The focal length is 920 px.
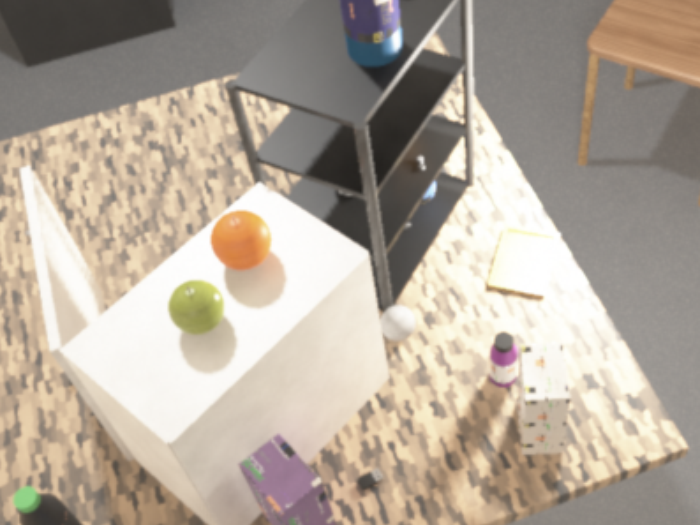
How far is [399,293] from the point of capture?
5.010 feet

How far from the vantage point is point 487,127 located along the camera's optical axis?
1.751 meters

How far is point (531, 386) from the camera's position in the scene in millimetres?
1215

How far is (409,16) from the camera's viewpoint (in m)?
1.299

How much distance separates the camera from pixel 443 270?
1556mm

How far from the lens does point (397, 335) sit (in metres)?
1.446

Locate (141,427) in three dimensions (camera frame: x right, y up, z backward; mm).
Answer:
(-248, -197, -1115)

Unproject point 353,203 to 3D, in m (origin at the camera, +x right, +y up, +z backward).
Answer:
(0.007, 0.095, -1.473)

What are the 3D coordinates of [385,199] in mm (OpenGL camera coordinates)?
(57, 100, -1469)

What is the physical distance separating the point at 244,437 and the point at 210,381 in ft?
0.389

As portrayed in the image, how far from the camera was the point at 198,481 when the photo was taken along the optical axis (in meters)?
1.152

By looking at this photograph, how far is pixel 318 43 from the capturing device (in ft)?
4.219

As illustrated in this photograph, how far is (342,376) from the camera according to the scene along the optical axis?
1.313 metres
